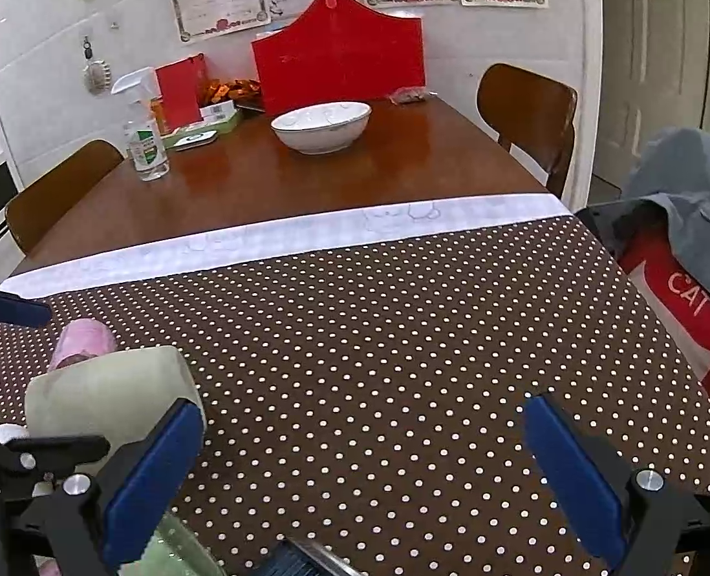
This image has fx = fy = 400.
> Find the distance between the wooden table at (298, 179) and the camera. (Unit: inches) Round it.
Close to 21 inches.
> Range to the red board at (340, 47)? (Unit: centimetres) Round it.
The camera is 82 centimetres from the red board at (340, 47).
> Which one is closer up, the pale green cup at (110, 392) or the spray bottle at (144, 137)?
Looks like the pale green cup.
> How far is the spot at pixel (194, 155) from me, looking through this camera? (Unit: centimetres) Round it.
The depth is 75 centimetres.
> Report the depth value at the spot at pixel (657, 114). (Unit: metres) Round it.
Looks like 1.45 metres.
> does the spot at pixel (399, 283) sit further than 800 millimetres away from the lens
nope
